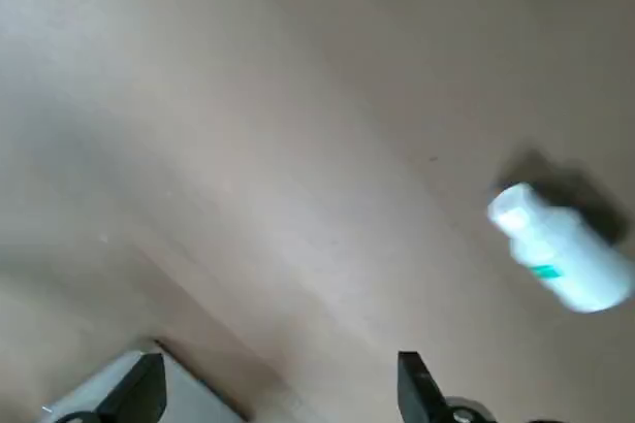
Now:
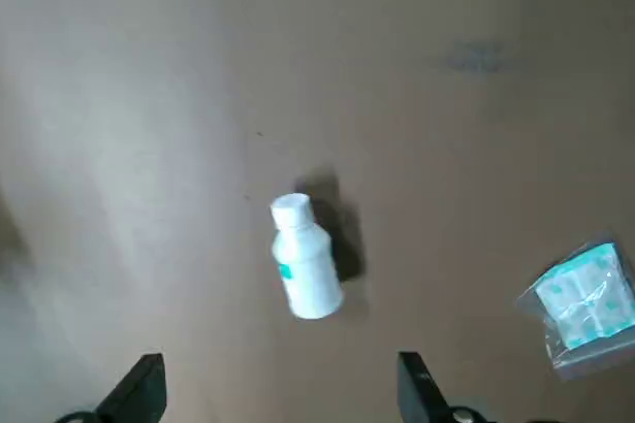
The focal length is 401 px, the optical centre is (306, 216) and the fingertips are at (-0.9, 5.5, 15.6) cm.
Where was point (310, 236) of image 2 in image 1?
[553, 223]
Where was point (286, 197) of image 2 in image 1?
[501, 199]
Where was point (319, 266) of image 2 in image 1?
[582, 247]
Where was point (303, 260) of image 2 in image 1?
[561, 251]
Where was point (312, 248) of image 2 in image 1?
[563, 233]
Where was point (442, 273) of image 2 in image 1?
out of view
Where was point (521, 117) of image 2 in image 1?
out of view
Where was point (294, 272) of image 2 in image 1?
[560, 268]
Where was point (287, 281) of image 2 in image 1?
[554, 280]
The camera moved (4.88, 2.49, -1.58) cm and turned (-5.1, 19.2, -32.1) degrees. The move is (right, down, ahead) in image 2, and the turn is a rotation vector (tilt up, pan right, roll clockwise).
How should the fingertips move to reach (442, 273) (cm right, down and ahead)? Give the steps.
Match in image 1: out of view, so can't triangulate
Estimated depth ≈ 35.8 cm
Right of the camera = (x - centre x) · depth / focal length = (442 - 306) · 35.8 / 401 = 12.1 cm
Down from the camera = (y - centre y) · depth / focal length = (273 - 216) · 35.8 / 401 = 5.1 cm
Offset = (right, down, depth) - fingertips = (12.1, 5.1, 35.8) - (-0.9, 5.5, 15.6) = (13.0, -0.4, 20.2) cm
Between the fingers? no
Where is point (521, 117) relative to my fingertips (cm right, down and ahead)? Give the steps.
Match in image 1: out of view, so can't triangulate
Estimated depth ≈ 29.2 cm
Right of the camera ≈ 15.8 cm
Down from the camera ≈ -7.3 cm
Offset = (right, down, depth) - fingertips = (15.8, -7.3, 29.2) - (-0.9, 5.5, 15.6) = (16.7, -12.8, 13.6) cm
Between the fingers? no
